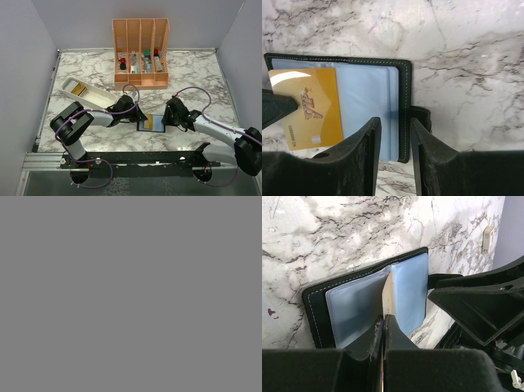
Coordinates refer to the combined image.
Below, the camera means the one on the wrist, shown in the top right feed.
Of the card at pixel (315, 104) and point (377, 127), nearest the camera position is point (377, 127).
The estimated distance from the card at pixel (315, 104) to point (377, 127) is 0.081 m.
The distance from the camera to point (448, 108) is 0.149 m.
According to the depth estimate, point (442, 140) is 0.161 m from the camera.
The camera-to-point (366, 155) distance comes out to 0.091 m.
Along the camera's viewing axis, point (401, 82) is 0.150 m out.
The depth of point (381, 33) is 0.146 m.
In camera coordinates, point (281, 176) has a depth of 0.034 m.
